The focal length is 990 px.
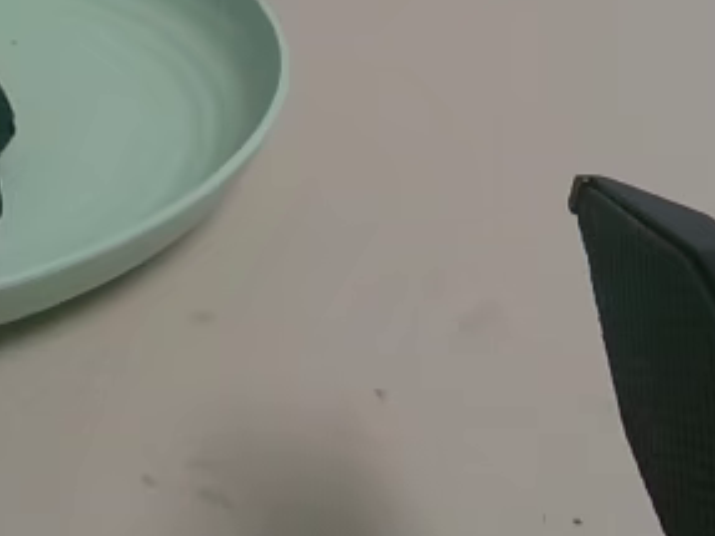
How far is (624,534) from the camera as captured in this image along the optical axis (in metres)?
0.173

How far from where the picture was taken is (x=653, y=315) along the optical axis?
4.42 inches

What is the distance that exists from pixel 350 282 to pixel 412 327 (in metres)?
0.017

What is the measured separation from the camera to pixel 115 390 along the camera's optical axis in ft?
0.586

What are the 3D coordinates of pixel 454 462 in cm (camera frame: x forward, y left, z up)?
(17.9, -1.6, -3.3)

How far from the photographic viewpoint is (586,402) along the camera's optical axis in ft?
0.641

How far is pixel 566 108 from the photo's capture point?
28.1cm

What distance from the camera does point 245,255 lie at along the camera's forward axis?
0.215 meters

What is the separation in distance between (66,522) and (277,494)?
3.5 cm

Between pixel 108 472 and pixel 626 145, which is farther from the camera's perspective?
pixel 626 145

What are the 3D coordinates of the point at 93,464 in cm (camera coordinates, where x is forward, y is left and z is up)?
(16.6, 4.5, -3.3)

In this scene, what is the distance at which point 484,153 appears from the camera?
0.852 feet

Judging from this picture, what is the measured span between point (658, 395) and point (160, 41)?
0.641 feet

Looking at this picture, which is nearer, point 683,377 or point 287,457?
point 683,377

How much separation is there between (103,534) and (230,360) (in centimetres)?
4.4

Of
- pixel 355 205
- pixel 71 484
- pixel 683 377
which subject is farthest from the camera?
pixel 355 205

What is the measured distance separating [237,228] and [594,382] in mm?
81

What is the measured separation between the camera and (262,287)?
20.7cm

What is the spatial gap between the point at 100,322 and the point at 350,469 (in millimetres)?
57

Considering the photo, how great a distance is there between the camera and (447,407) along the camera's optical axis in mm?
189

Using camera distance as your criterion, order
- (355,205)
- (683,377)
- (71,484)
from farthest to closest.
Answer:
(355,205)
(71,484)
(683,377)

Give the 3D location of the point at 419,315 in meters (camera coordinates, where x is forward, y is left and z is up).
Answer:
(0.207, -0.012, -0.009)

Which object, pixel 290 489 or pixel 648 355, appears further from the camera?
pixel 290 489
